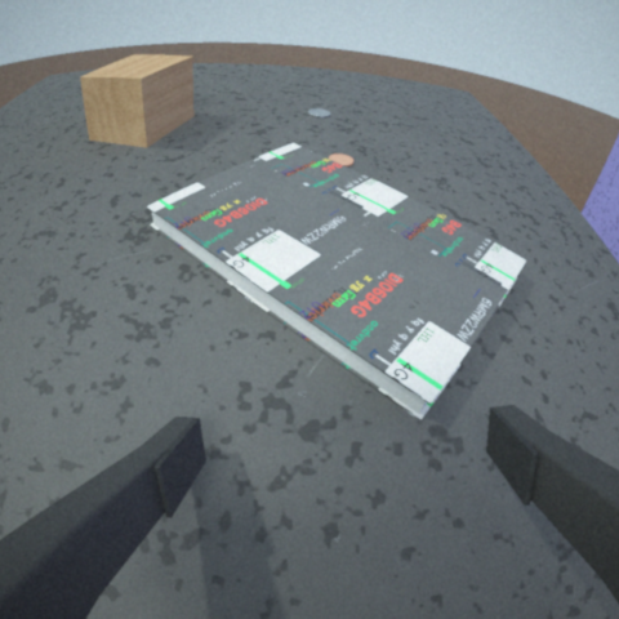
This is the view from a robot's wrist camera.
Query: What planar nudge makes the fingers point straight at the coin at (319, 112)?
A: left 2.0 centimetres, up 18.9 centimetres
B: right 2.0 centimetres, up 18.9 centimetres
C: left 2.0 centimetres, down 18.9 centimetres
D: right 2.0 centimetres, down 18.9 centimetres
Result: A
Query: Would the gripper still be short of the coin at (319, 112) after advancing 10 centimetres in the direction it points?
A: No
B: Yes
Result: B
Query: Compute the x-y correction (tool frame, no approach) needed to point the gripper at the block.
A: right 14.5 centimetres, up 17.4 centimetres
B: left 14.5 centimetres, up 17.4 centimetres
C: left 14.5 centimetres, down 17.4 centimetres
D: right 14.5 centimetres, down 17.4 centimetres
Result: B
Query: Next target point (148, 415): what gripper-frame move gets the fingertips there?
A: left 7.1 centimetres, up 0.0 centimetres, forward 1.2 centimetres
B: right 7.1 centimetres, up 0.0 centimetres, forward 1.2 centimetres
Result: A
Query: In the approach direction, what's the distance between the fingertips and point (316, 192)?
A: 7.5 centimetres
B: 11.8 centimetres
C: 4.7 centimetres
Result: B
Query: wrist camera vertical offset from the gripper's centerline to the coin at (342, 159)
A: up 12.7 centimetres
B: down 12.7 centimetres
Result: A
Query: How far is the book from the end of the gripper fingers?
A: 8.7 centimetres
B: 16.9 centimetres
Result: A
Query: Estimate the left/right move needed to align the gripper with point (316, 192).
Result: Left 1.5 centimetres.
